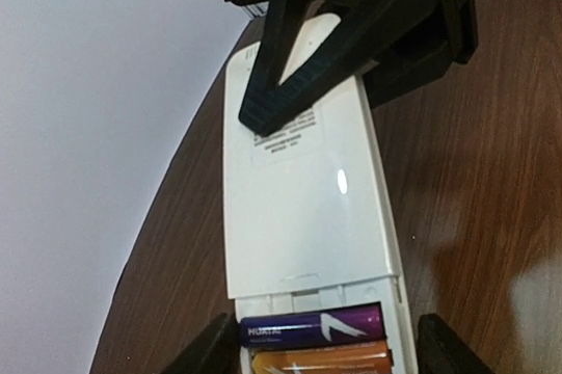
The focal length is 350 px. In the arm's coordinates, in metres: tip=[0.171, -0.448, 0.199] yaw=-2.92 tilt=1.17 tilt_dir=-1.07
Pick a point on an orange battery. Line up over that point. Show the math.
Orange battery: at (370, 358)
Where the gripper would land: (328, 332)
Error right in the picture ≈ 0.014 m
Error up in the picture ≈ -0.009 m
Picture right, in the arm's axes = (cos(yaw), sin(yaw)) = (cos(-2.92), sin(-2.92)) = (-0.976, -0.220)
Picture up, in the arm's axes = (-sin(yaw), cos(yaw)) = (0.220, -0.976)
Move = error right * picture right + error up * picture up = 0.014 * (-0.976, -0.220) + (-0.009) * (0.220, -0.976) = (-0.016, 0.006) m
Goal = tip + move = (0.171, -0.448) + (-0.016, 0.006) = (0.155, -0.442) m
Length of the move = sqrt((-0.016)^2 + 0.006^2) = 0.017 m
Lined up already (within 0.02 m)? 0.017 < 0.02, so yes
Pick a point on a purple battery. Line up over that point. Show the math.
Purple battery: at (351, 324)
Where the gripper would land: (328, 332)
Error right in the picture ≈ 0.010 m
Error up in the picture ≈ 0.001 m
Picture right, in the arm's axes = (cos(yaw), sin(yaw)) = (cos(-2.92), sin(-2.92)) = (-0.976, -0.220)
Picture up, in the arm's axes = (-sin(yaw), cos(yaw)) = (0.220, -0.976)
Move = error right * picture right + error up * picture up = 0.010 * (-0.976, -0.220) + 0.001 * (0.220, -0.976) = (-0.010, -0.003) m
Goal = tip + move = (0.171, -0.448) + (-0.010, -0.003) = (0.161, -0.451) m
Length of the move = sqrt((-0.010)^2 + (-0.003)^2) = 0.010 m
Lined up already (within 0.02 m)? 0.010 < 0.02, so yes
